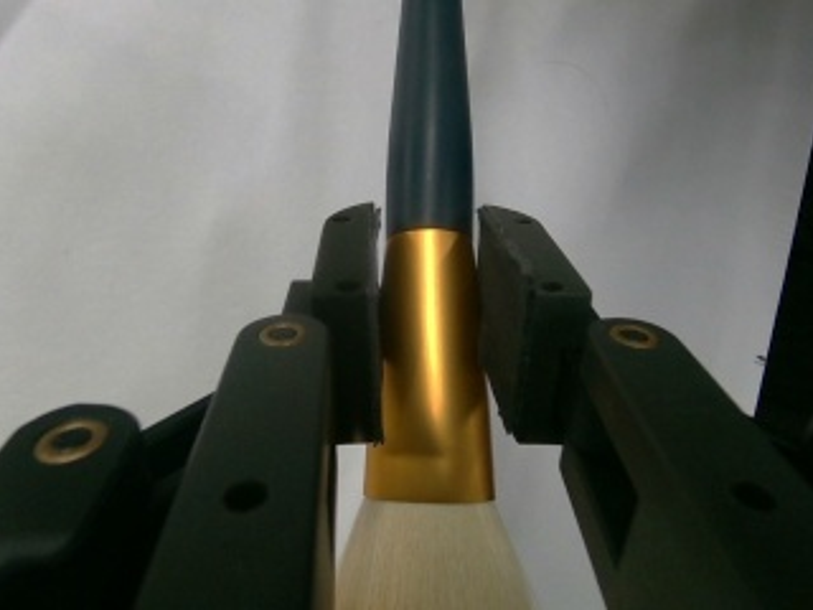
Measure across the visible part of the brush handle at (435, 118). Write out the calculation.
Physical span ≈ 1.4 cm
Edges: (392, 118), (468, 118)
Apparent span = 468 - 392 = 76 px
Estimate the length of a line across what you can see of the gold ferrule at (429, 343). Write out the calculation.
Physical span ≈ 4.3 cm
Edges: (429, 230), (429, 501)
Apparent span = 501 - 230 = 271 px
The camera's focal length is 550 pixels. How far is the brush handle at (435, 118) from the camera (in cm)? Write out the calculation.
Depth = focal length × physical span / apparent span = 550 × 1.4 / 76 = 10.1 cm
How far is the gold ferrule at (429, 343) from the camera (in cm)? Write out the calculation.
Depth = focal length × physical span / apparent span = 550 × 4.3 / 271 = 8.7 cm
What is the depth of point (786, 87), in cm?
20.7
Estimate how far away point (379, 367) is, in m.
0.08
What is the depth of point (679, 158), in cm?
19.5
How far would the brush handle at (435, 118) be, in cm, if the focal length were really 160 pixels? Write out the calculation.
Depth = focal length × physical span / apparent span = 160 × 1.4 / 76 = 2.9 cm
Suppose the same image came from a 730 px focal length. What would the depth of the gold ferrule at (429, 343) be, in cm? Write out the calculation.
Depth = focal length × physical span / apparent span = 730 × 4.3 / 271 = 11.6 cm
